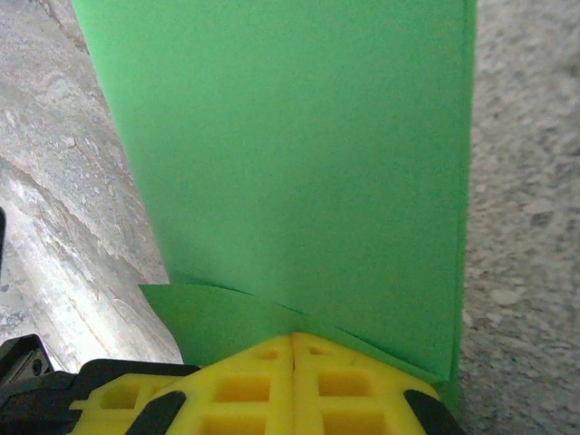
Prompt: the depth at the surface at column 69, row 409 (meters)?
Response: 0.097 meters

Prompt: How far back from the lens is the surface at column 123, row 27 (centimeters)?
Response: 9.1 centimeters

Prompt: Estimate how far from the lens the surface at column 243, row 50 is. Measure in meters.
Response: 0.068 meters

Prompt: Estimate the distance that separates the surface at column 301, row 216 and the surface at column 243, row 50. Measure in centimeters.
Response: 3.5 centimeters

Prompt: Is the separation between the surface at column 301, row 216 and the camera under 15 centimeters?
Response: yes

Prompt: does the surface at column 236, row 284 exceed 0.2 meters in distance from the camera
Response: no

